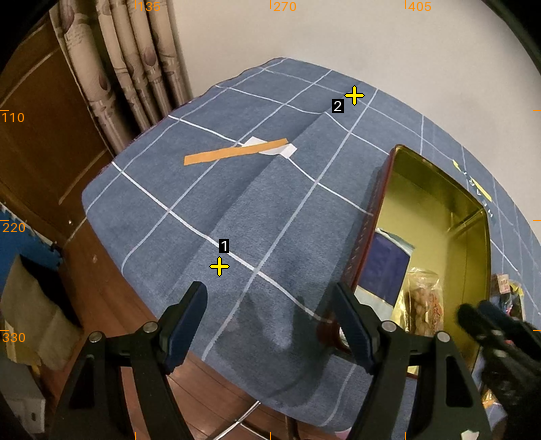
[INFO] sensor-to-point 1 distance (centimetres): 18.0
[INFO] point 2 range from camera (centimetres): 33.6
